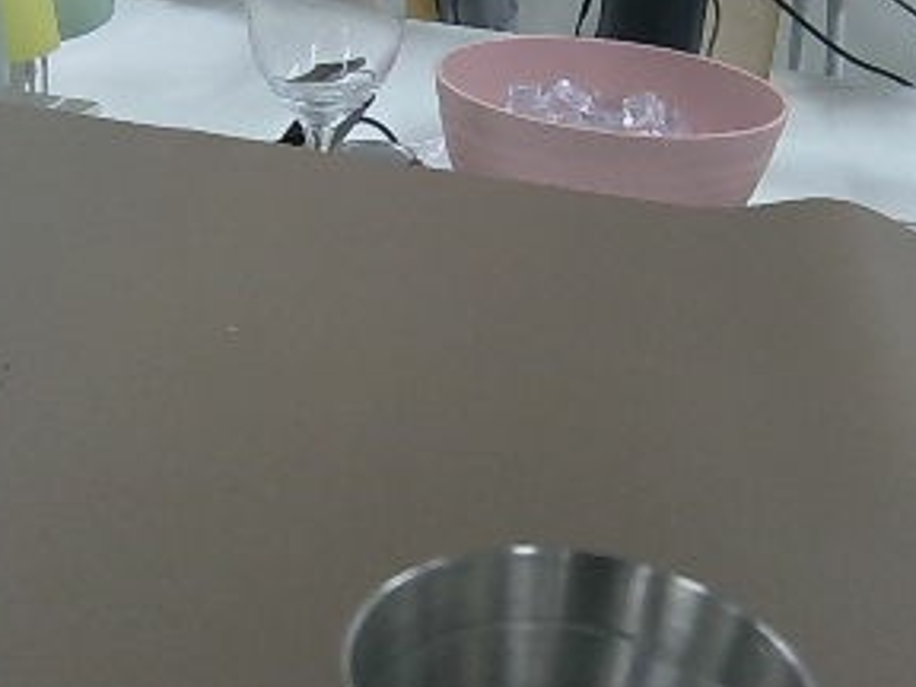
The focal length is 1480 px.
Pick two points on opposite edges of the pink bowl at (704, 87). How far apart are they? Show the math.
Real size ≈ 17.6 cm
Edges: (437, 92), (774, 140)
Size in pixels = √((774 − 437)² + (140 − 92)²) = 340 px
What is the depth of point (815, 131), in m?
1.118
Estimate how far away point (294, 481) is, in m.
0.393
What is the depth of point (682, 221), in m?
0.603
